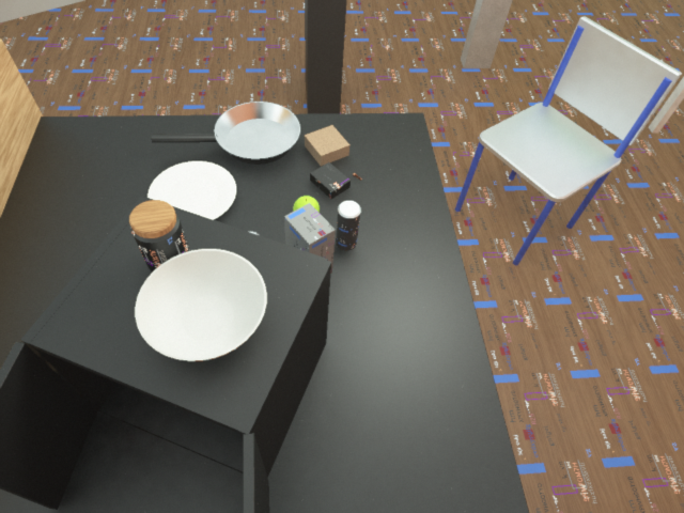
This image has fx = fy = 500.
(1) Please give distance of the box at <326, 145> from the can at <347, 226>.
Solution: about 0.34 m
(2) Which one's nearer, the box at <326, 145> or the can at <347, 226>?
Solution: the can
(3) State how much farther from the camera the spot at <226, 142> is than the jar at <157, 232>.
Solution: about 0.72 m
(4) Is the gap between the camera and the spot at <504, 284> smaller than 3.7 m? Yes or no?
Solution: yes
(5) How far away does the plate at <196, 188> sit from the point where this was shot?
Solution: about 1.33 m
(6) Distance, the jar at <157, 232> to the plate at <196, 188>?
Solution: about 0.64 m
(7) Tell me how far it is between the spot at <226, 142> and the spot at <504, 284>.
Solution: about 1.37 m
